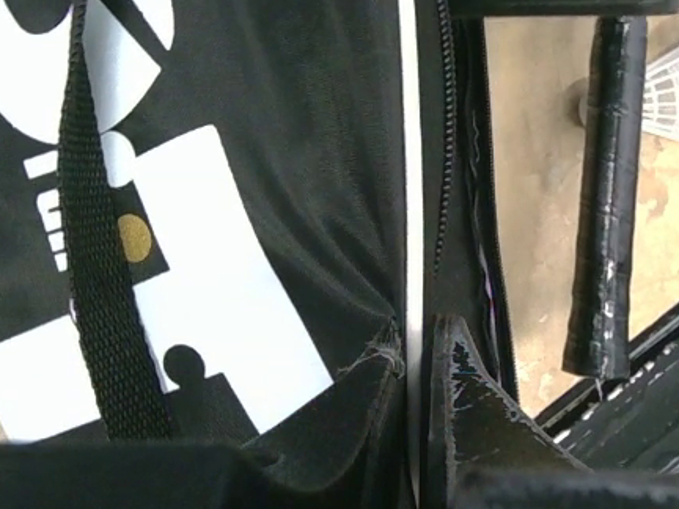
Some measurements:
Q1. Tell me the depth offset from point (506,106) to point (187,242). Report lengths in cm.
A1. About -9.1cm.

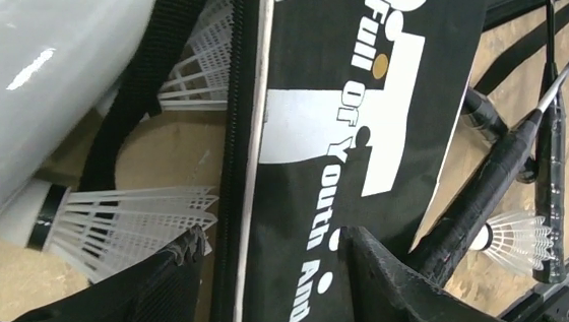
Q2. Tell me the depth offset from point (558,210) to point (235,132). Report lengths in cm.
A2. About -22.9cm.

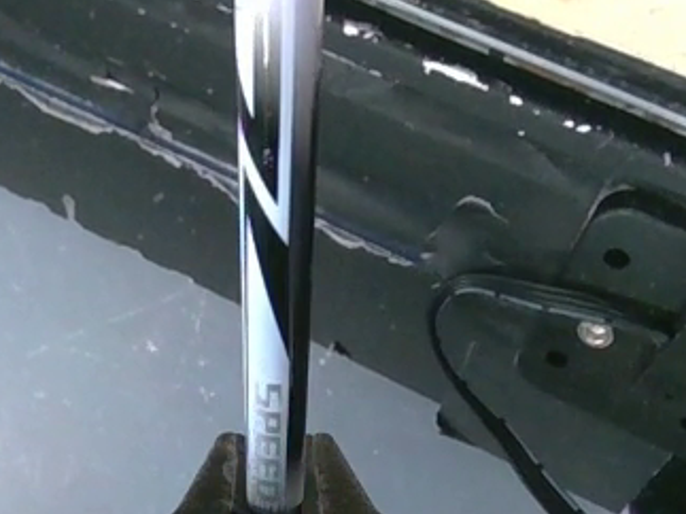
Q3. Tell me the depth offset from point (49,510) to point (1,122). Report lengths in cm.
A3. About -18.0cm.

